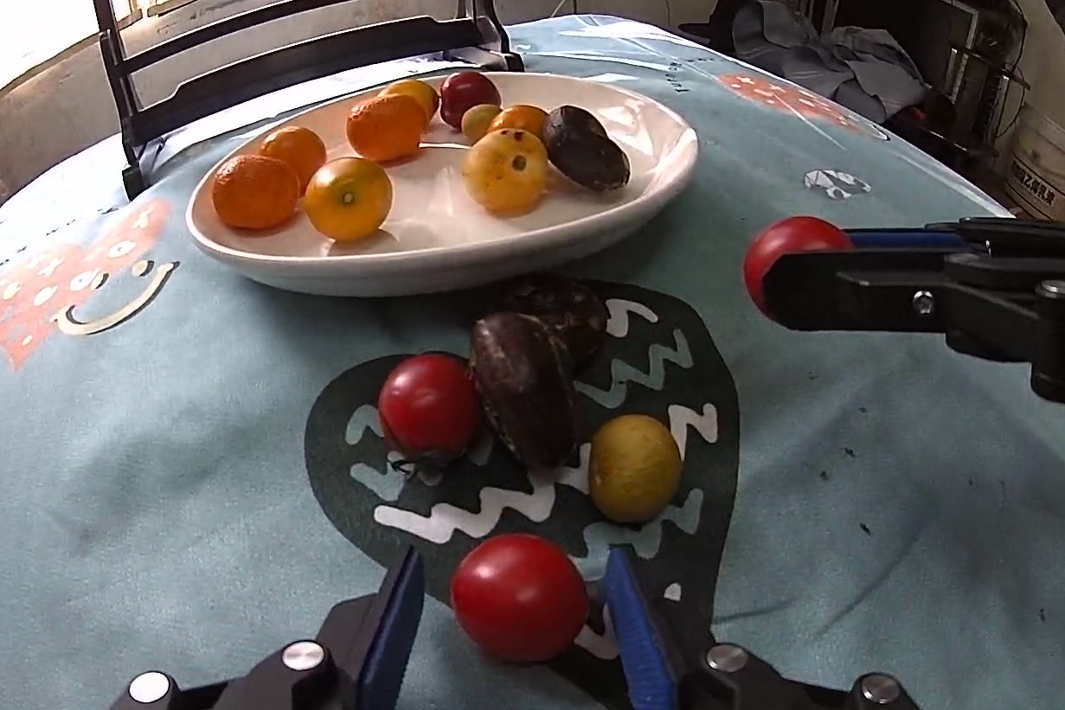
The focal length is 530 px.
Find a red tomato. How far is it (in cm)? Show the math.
Pixel: (428, 409)
Endpoints: (412, 357), (447, 463)
Size in pixels = √((447 − 412)² + (463 − 357)²) = 112 px
True size ≈ 3.1 cm
Distance = focal length × true size / size in pixels = 530 × 3.1 / 112 = 14.7 cm
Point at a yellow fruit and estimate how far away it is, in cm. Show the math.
Pixel: (634, 468)
Endpoints: (635, 413), (635, 523)
Size in pixels = 523 − 413 = 110 px
True size ≈ 2.8 cm
Distance = focal length × true size / size in pixels = 530 × 2.8 / 110 = 13.5 cm
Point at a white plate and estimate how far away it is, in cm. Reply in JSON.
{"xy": [674, 170], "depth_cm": 19.9}
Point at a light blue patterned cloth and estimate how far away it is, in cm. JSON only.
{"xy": [80, 521], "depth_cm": 13.6}
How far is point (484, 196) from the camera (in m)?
0.21
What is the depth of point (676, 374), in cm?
17.7
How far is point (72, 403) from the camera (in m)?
0.17
